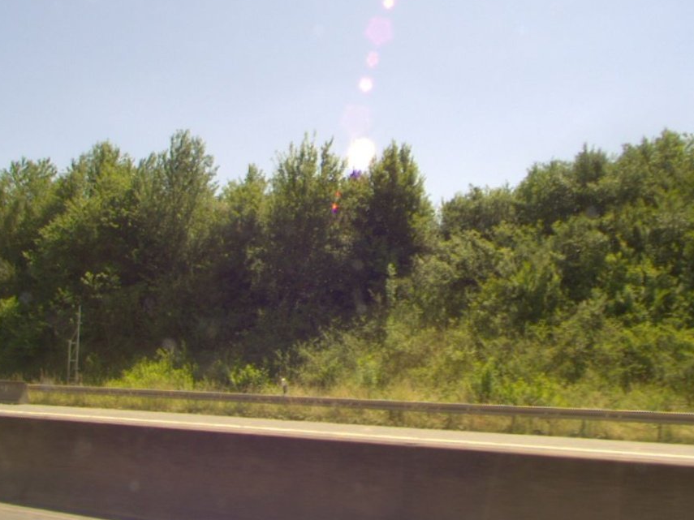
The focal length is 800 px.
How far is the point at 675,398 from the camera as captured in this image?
2524cm

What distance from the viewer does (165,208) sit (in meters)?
42.5

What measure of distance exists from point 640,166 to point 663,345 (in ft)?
30.4

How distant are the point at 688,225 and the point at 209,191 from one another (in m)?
22.2

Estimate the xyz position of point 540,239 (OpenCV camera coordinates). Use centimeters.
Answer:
(814, -77, 3475)

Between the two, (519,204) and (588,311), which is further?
(519,204)

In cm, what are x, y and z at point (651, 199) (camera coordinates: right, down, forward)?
(1235, -230, 3382)

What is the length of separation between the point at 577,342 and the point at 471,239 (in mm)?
9537

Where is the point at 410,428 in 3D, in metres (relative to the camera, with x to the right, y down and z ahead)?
(1.93, 4.99, 24.31)

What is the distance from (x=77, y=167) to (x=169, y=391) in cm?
2555

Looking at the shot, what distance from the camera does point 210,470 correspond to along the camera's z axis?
6601 mm

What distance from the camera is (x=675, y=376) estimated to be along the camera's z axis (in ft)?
85.5

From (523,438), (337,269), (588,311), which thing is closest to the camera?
(523,438)

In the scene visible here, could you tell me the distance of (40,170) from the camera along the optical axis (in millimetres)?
55447

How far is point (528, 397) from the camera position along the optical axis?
83.0ft

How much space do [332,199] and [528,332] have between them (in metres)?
11.7

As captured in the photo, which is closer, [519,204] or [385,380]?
[385,380]

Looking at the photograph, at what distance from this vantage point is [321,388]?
104 feet

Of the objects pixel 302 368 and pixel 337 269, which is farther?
pixel 337 269

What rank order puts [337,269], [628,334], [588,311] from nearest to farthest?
[628,334], [588,311], [337,269]

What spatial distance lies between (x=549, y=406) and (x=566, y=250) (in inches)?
401

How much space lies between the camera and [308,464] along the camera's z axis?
6.19 m

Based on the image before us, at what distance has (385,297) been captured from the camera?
36407mm
